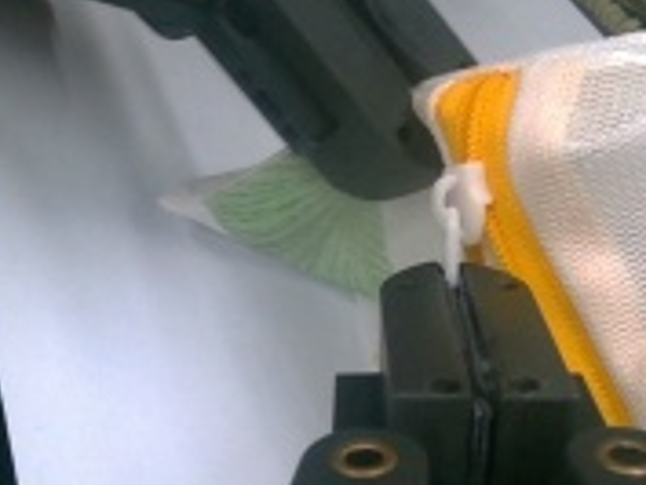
Point to a white table, then give the depth in millimeters. Write "not visible" for anything that's not in the picture. -> x=104, y=406, 145 mm
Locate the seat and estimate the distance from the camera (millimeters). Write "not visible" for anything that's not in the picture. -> not visible
